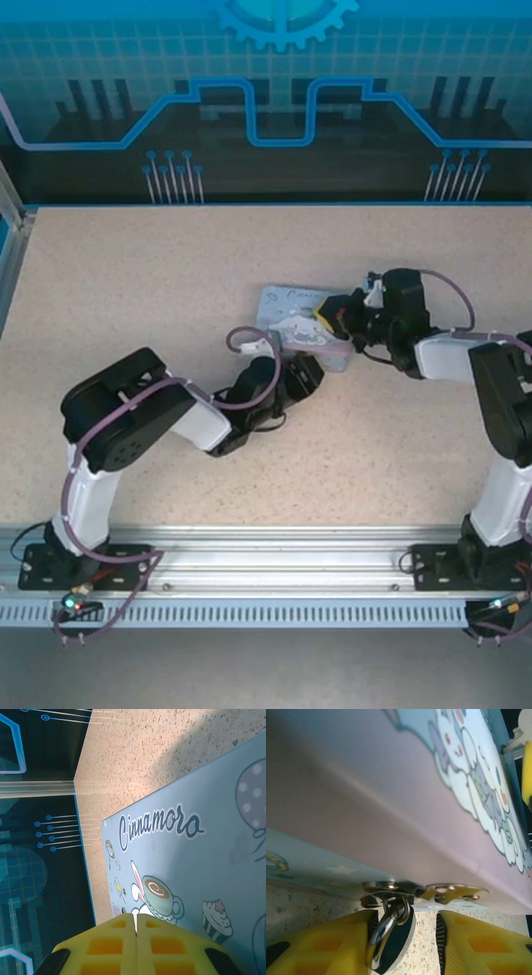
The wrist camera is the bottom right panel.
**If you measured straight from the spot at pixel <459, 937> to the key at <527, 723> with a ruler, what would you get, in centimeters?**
about 8.0 cm

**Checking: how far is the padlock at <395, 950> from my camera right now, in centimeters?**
about 9.4 cm

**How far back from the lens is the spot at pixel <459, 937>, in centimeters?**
about 6.6 cm

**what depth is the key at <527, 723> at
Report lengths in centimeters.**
about 7.8 cm

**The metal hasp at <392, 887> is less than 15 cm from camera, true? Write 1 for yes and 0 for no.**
1

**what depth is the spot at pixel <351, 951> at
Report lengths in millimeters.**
about 59 mm

